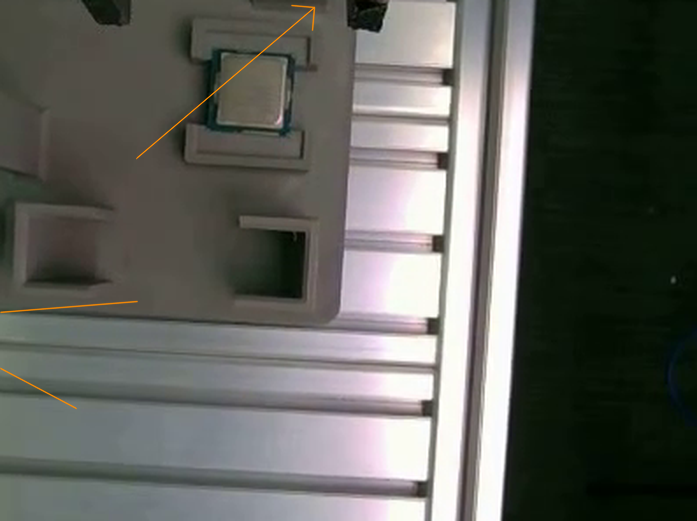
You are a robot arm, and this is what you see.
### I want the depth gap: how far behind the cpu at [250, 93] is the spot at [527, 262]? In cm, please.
It's 92.0 centimetres deeper.

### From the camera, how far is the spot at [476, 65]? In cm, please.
34.2 centimetres, roughly.

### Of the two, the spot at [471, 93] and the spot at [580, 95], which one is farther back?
The spot at [580, 95] is the more distant one.

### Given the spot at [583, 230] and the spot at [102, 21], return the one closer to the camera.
The spot at [102, 21], by the look of it.

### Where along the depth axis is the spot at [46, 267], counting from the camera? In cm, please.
29.9 centimetres, roughly.

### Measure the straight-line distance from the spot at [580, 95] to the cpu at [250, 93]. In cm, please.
My estimate is 104.1 centimetres.

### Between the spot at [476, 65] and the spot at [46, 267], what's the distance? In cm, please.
Close to 22.2 centimetres.

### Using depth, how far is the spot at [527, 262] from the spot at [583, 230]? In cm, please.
Around 11.0 centimetres, point to point.

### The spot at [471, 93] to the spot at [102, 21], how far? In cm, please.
I get 23.1 centimetres.

